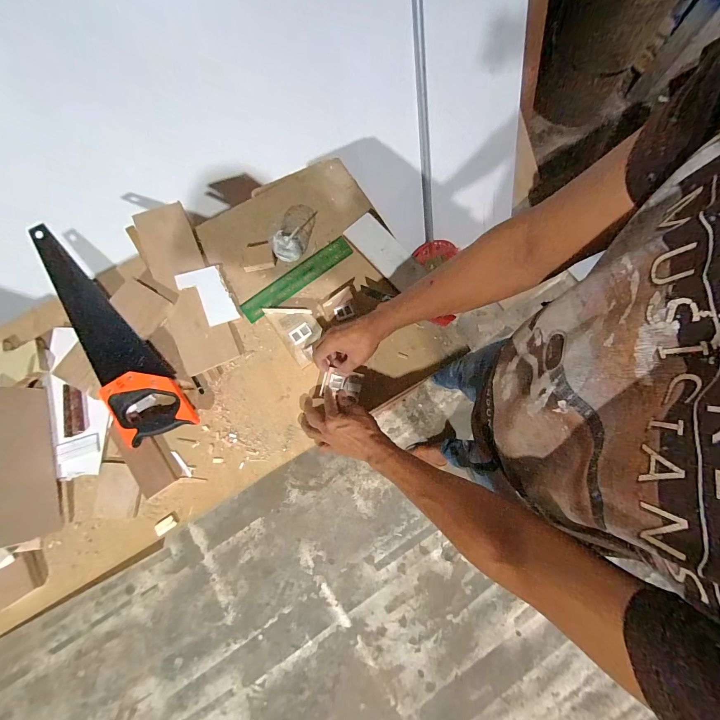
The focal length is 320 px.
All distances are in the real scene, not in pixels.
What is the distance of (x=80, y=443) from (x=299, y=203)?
2.111 ft

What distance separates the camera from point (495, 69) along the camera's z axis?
3.849 feet

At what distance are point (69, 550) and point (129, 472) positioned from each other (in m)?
0.156

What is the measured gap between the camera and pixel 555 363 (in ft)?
1.001

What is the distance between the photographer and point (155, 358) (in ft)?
2.057

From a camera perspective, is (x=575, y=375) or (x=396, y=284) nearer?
(x=575, y=375)

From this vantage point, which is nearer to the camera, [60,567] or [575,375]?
[575,375]

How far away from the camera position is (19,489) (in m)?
0.512

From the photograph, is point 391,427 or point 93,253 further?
point 391,427

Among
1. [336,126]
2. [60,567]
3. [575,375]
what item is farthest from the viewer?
[336,126]

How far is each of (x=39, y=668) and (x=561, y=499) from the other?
1.973 m

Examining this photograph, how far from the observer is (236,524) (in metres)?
1.329

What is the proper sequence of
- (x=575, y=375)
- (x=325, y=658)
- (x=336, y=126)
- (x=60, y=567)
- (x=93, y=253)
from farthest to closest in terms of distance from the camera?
(x=336, y=126)
(x=325, y=658)
(x=93, y=253)
(x=60, y=567)
(x=575, y=375)

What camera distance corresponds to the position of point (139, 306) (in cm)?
62.1

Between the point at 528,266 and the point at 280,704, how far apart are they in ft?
5.550

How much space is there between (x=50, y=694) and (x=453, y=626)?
153.3 cm

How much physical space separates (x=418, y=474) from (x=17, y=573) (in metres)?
0.681

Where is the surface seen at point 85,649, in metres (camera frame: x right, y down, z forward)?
(-1.050, 1.109, 1.221)

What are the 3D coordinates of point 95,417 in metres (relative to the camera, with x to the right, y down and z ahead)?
(-0.483, 0.105, 0.584)

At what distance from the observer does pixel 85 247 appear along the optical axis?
3.090ft

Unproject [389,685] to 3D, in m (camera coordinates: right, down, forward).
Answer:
(0.113, 1.244, 1.219)

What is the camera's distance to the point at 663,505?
185mm

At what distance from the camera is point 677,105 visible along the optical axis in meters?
0.208
